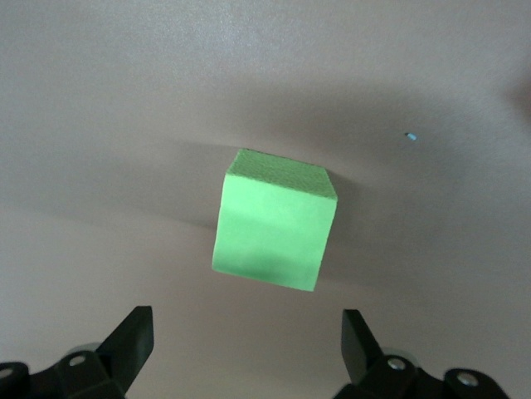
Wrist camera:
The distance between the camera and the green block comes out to 0.173 m.
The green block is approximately 0.060 m in width.
